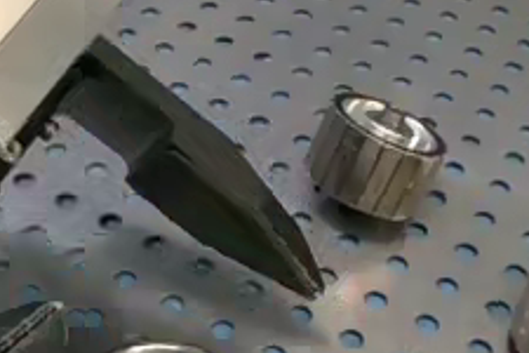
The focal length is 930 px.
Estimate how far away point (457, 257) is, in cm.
25.9
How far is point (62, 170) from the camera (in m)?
0.271
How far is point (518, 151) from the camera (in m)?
0.287
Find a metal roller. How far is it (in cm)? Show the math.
Pixel: (372, 156)
Edge pixels: (318, 130), (428, 184)
Size in pixels = √((428 - 318)² + (184 - 130)²) = 123 px
Real size ≈ 3.4 cm
Depth = focal length × real size / size in pixels = 930 × 3.4 / 123 = 25.7 cm
